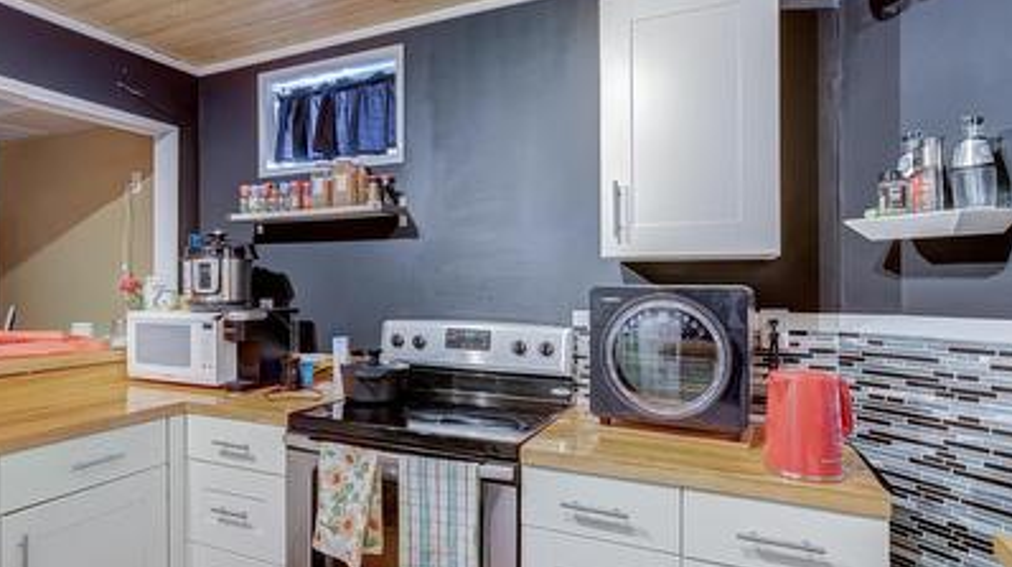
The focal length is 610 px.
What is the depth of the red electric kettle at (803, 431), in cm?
131.3
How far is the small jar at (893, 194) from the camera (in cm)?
148.8
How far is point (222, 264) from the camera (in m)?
2.40
